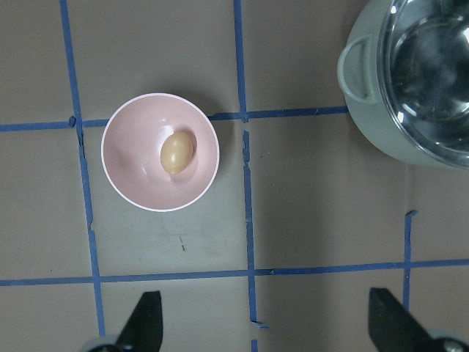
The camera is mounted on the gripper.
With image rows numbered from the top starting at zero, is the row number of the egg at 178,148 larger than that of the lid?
yes
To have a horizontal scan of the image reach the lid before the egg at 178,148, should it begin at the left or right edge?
right
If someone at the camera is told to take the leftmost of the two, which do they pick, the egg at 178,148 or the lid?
the egg
